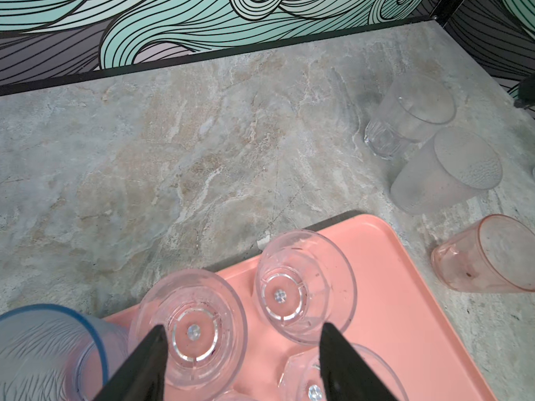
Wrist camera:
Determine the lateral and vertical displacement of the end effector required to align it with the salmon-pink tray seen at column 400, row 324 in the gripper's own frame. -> right 0.176 meters, down 0.178 meters
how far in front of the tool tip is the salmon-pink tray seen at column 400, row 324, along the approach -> about 0.132 meters
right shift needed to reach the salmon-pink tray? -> yep
